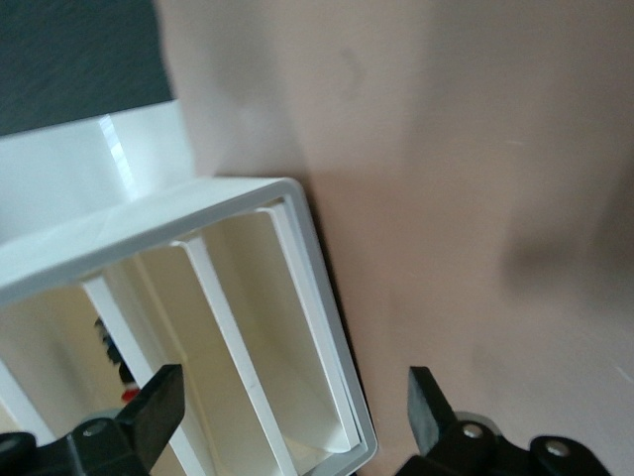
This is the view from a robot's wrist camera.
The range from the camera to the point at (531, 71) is 11.7 centimetres.
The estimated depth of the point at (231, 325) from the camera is 28.4 centimetres.
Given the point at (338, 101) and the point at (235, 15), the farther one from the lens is the point at (235, 15).
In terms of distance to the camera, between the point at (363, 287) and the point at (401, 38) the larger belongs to the point at (363, 287).
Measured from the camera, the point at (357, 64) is 18.9 centimetres away.
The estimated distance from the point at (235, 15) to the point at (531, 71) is 25.6 centimetres.
